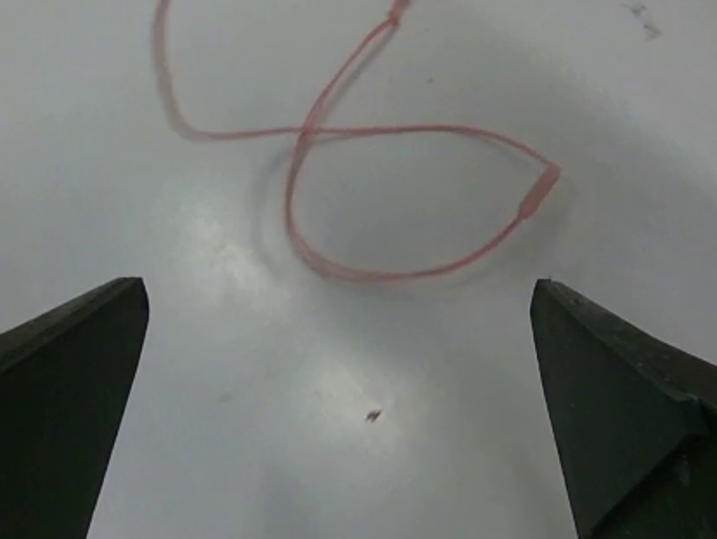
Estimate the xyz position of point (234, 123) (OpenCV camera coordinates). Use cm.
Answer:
(-6.1, -7.2, 33.2)

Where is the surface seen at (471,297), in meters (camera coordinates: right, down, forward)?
(0.048, 0.011, 0.291)

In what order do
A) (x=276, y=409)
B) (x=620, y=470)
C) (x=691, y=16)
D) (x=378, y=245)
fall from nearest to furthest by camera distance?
(x=620, y=470) → (x=276, y=409) → (x=378, y=245) → (x=691, y=16)

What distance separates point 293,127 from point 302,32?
0.059 meters

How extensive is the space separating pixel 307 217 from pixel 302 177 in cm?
2.1

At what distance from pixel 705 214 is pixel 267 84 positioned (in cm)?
21.5

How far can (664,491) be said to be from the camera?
8.8cm

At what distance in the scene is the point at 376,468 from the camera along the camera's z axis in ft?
0.887

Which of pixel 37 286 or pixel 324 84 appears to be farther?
pixel 324 84

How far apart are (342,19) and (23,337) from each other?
0.933ft

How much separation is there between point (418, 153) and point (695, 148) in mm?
128

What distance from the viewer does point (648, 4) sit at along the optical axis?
338mm

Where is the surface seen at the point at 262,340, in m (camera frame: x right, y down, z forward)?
(-0.041, 0.030, 0.292)

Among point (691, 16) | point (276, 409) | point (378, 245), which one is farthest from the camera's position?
point (691, 16)

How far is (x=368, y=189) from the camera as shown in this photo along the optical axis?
12.33 inches

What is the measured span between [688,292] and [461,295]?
0.095m

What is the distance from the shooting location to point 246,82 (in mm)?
340

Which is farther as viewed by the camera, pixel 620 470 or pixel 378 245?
pixel 378 245

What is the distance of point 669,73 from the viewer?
0.323m

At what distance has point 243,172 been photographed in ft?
1.057

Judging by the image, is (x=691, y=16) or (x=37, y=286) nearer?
(x=37, y=286)

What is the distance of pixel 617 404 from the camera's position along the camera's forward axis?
0.339 ft

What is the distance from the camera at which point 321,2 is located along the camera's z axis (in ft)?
1.165
